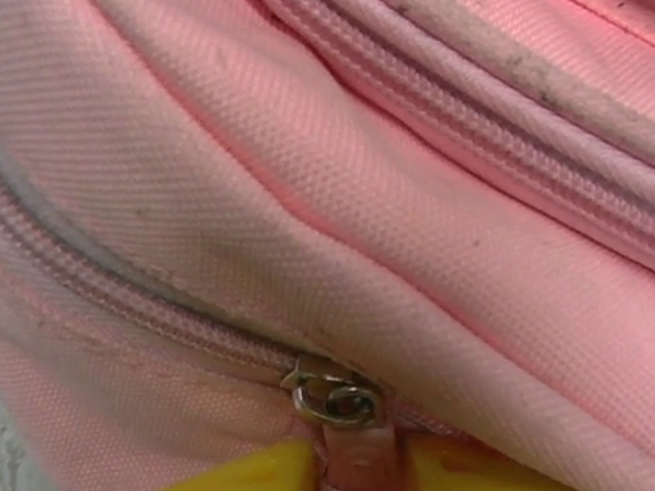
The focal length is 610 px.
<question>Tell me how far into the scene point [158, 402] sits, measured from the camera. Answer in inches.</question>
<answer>I'd say 3.4 inches.</answer>
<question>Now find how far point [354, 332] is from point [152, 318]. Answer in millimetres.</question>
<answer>27 millimetres</answer>
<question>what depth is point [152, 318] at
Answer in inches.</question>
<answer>3.1 inches or so.</answer>
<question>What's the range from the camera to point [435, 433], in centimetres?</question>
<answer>It's roughly 8.5 centimetres from the lens.</answer>
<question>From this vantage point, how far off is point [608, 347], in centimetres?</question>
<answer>It's roughly 6.7 centimetres from the lens.</answer>
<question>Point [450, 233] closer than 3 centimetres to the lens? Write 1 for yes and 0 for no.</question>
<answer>0</answer>
